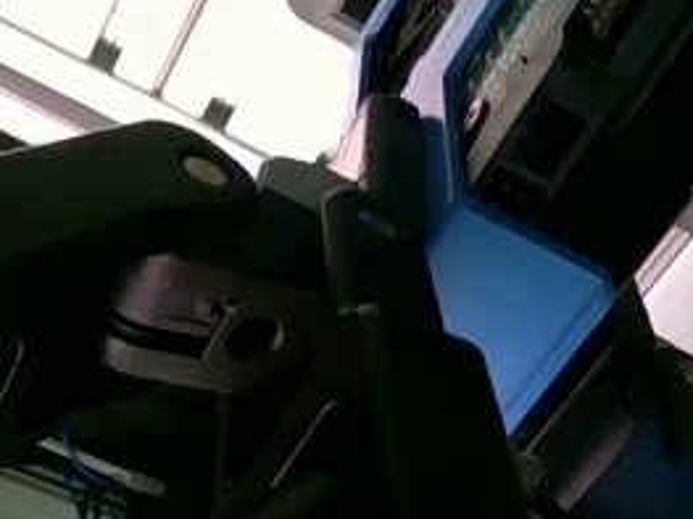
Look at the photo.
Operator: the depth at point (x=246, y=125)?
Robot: 13.8 in
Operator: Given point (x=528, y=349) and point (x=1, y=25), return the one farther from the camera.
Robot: point (x=1, y=25)
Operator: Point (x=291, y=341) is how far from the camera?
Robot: 4.4 in
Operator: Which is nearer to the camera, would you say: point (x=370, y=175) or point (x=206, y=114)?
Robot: point (x=370, y=175)
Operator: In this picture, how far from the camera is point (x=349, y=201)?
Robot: 4.7 in
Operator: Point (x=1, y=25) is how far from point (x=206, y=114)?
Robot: 2.7 in
